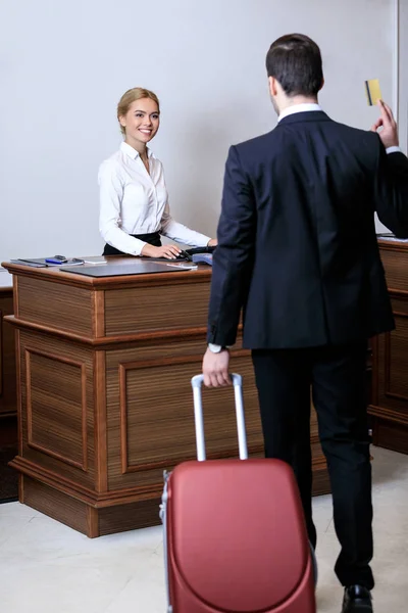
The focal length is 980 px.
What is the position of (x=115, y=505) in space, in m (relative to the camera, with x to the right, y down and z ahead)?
(-0.33, 0.75, 3.71)

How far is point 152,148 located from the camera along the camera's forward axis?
5.58 m

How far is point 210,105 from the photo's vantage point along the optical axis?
571 cm

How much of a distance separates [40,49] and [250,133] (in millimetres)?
1417

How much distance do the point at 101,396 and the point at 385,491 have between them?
1.31 meters

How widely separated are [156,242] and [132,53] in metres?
1.27

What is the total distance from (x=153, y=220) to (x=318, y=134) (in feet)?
7.27

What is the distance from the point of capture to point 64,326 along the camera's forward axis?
12.4 ft

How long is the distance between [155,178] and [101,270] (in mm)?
1060

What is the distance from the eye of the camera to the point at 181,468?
7.63 feet

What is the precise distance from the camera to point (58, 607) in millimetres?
3078

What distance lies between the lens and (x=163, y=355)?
12.3 ft

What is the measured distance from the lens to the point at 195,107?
18.6 ft

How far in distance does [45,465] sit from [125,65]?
2.43m

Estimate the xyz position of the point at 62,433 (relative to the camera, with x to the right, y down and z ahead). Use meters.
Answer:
(-0.55, 0.50, 3.86)

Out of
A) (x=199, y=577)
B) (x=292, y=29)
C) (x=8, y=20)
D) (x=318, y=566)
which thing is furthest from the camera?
(x=292, y=29)

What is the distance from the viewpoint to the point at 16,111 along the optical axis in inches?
198

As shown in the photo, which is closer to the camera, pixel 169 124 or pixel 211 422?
pixel 211 422

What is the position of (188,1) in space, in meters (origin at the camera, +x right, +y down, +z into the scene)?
(-0.09, -1.73, 5.58)

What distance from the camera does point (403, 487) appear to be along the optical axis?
4.18m

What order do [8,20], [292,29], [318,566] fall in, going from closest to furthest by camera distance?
[318,566] < [8,20] < [292,29]

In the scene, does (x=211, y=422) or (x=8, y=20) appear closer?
(x=211, y=422)

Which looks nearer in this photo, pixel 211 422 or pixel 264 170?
pixel 264 170
